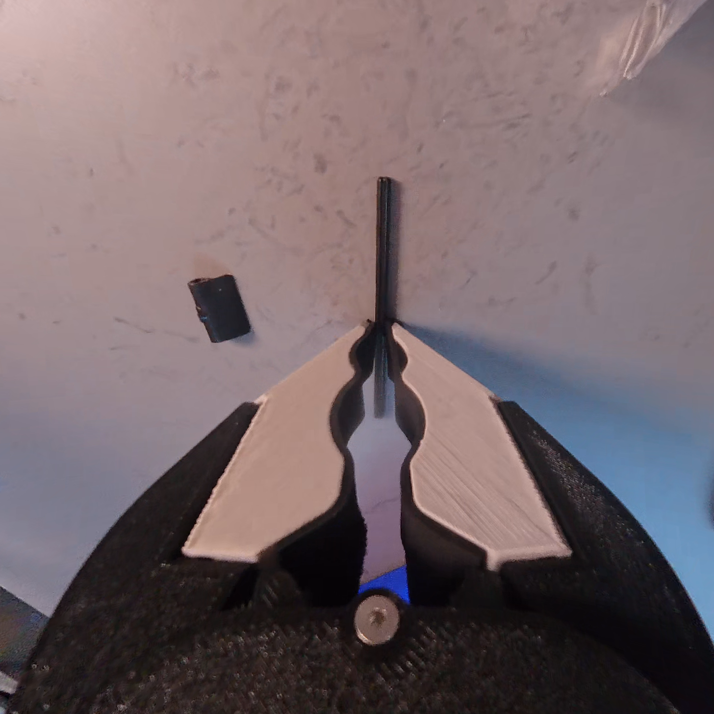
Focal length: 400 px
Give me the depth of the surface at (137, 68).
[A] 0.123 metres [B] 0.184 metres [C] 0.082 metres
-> [A] 0.123 metres
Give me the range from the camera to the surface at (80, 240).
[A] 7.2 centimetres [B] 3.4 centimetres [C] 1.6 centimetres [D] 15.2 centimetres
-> [D] 15.2 centimetres
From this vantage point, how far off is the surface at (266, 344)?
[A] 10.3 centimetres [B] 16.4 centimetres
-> [B] 16.4 centimetres
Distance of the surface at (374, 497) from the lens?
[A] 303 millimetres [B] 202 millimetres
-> [B] 202 millimetres
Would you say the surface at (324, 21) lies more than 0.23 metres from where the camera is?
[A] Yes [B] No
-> [B] No
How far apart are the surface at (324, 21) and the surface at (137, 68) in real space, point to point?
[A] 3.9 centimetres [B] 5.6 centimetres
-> [B] 5.6 centimetres
